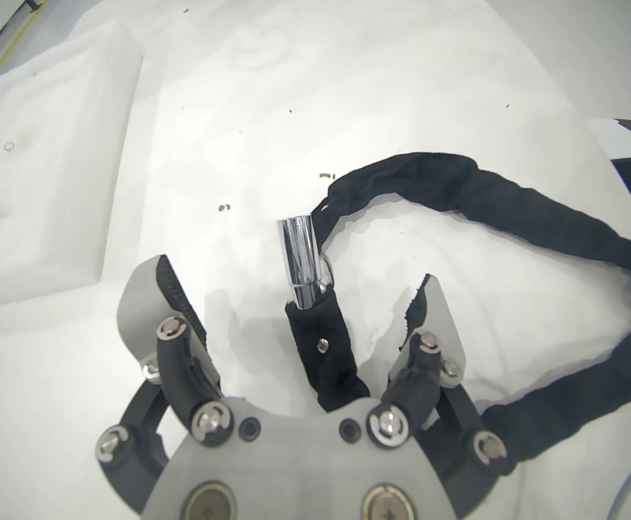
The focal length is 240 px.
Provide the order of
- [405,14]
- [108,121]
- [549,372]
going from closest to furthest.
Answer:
1. [549,372]
2. [108,121]
3. [405,14]

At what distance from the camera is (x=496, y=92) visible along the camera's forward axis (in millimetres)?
180

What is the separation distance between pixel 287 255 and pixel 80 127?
0.216 meters

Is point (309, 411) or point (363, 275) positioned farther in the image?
point (363, 275)

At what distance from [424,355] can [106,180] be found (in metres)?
0.263

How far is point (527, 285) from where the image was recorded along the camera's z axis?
0.426 feet

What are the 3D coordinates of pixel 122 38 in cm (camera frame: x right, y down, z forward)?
(-20.1, -25.4, 23.7)

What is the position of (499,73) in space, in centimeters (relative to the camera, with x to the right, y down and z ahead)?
(17.1, -16.6, 18.7)

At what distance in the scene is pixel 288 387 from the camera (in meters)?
0.132

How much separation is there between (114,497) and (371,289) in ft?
0.648

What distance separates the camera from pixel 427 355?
0.258 feet

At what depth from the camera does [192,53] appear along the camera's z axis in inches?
10.15

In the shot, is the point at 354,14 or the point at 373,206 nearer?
the point at 373,206

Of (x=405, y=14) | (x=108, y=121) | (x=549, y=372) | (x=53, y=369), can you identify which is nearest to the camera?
(x=549, y=372)

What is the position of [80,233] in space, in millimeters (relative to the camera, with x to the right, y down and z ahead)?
(-164, -23, 166)

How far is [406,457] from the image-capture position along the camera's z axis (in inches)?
2.09

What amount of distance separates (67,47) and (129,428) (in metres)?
0.427

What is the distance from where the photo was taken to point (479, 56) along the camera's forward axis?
19.5cm

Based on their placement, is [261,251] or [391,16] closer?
[261,251]

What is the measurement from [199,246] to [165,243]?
0.030 m

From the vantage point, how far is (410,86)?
0.193 metres

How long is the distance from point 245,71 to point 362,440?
0.306 m

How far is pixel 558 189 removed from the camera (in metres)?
0.146
